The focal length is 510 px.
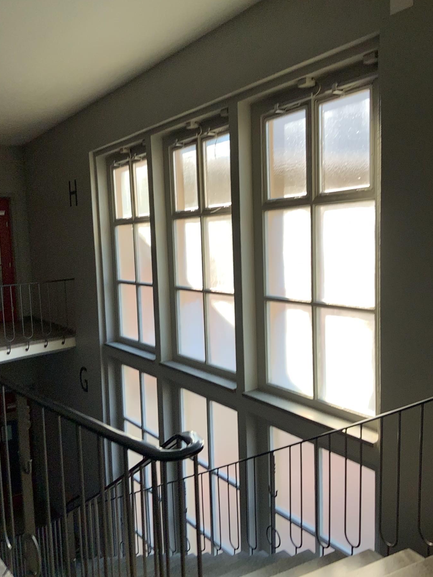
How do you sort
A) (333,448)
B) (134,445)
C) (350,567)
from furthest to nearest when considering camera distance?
1. (333,448)
2. (350,567)
3. (134,445)

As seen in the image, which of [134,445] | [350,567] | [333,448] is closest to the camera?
[134,445]

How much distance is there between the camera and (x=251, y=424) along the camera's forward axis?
16.2 feet

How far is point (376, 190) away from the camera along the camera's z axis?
340 centimetres

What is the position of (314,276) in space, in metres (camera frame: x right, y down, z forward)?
(0.81, -0.10, 4.24)

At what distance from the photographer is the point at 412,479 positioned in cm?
330

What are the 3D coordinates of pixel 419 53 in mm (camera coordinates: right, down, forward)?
(1209, -1399, 3053)

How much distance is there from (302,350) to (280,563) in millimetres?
1666

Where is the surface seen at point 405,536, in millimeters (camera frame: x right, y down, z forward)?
(1259, 1659, 3407)

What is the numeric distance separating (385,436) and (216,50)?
361cm

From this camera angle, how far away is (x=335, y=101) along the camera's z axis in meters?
3.91

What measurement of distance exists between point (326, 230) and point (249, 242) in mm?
872

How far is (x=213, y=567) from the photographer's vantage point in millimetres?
3806

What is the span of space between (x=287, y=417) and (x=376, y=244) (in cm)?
178

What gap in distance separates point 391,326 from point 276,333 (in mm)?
1520

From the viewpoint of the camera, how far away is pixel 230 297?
5.00m

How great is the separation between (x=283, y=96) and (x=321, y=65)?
59cm

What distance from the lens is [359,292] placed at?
13.0ft

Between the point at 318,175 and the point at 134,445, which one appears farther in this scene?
the point at 318,175

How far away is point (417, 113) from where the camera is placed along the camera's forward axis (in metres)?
3.11

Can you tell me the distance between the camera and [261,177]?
475cm

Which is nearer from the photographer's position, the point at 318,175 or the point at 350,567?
the point at 350,567
